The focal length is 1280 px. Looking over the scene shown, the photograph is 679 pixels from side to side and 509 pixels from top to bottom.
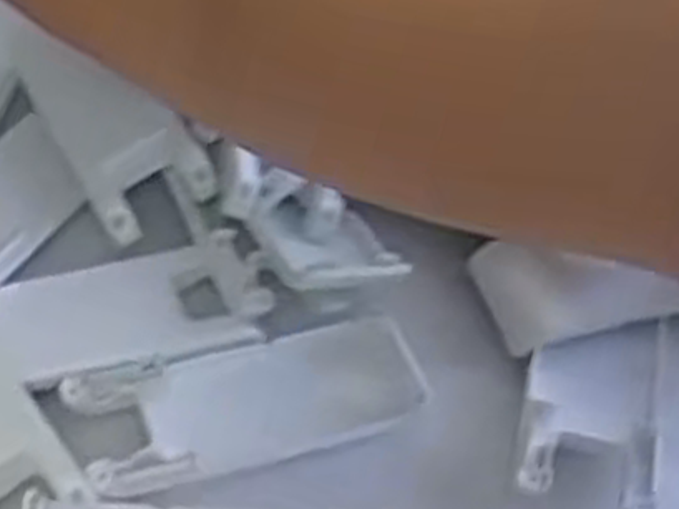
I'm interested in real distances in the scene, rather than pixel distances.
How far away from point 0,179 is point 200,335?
0.279ft

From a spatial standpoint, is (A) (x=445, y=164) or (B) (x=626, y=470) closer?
(A) (x=445, y=164)

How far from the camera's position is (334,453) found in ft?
1.242

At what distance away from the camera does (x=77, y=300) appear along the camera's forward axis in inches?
15.13

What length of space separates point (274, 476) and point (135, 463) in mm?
42

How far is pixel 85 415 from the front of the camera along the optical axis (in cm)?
36.6

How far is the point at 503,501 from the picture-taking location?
0.371m

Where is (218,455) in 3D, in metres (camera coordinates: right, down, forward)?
(-0.035, 0.059, 0.370)

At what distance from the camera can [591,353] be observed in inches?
16.11

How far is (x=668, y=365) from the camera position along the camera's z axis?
0.408 m

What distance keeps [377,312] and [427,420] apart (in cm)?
3.8

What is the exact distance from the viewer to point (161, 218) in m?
0.410

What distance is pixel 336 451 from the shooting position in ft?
1.243

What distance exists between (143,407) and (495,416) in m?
0.104

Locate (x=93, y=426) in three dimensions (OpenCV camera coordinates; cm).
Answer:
(-7.1, 5.0, 36.5)

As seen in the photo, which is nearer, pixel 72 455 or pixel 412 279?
pixel 72 455

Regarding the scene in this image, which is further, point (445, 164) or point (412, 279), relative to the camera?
point (412, 279)

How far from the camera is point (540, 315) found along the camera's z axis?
1.333ft

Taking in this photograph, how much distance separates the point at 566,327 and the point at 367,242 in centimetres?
6.6

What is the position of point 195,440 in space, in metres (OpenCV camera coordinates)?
(-0.042, 0.054, 0.367)

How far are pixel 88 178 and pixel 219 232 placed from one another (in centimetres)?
4.8
